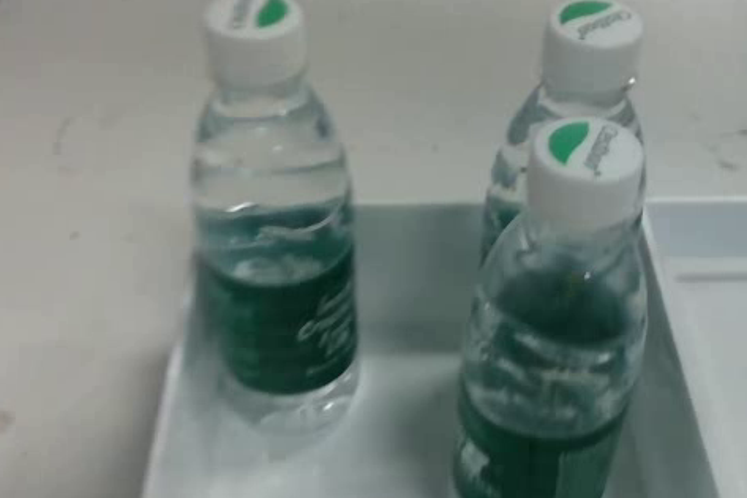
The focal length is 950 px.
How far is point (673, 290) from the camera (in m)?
0.389
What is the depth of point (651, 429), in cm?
40.0
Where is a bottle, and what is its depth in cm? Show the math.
Pixel: (556, 331)
Edge pixels: (468, 328), (639, 369)
Apparent size = √((639 − 468)² + (369 − 328)²) = 176 px
True size ≈ 5.7 cm
Distance = focal length × true size ÷ apparent size = 950 × 5.7 ÷ 176 = 30.8 cm
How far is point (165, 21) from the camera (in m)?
0.669
